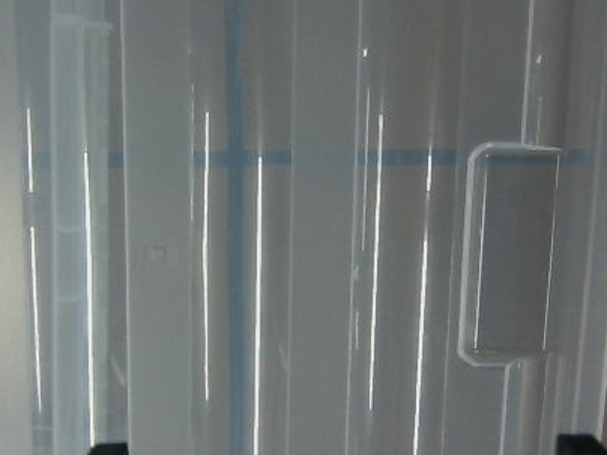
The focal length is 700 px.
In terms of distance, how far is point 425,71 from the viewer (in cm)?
44.0

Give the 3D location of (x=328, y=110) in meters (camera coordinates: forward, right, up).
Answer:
(0.439, 0.016, 0.074)

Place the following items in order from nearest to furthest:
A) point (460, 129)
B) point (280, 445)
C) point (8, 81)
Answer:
point (8, 81), point (460, 129), point (280, 445)

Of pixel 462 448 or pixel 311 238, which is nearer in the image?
pixel 311 238

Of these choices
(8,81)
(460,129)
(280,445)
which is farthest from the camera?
(280,445)

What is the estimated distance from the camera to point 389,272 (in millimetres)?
463

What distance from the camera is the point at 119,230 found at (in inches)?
17.38

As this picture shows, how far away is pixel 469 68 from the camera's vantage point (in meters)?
0.442

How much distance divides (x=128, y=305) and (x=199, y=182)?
0.093 metres

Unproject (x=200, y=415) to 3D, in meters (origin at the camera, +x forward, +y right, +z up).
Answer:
(0.470, -0.069, -0.125)

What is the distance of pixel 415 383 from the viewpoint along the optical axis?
1.573ft

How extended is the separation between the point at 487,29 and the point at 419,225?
0.131m

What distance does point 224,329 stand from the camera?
18.12 inches

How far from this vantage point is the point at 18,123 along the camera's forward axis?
16.66 inches

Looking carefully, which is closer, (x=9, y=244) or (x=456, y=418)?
(x=9, y=244)

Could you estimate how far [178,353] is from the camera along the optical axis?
0.461m

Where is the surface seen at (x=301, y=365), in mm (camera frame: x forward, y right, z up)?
(470, -2, -92)

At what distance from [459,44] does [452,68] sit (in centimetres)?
1.5

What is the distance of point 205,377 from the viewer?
18.32 inches

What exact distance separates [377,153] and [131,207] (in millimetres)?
160

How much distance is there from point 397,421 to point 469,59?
246 mm

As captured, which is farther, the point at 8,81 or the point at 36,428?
the point at 36,428

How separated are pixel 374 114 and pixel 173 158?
0.130 metres
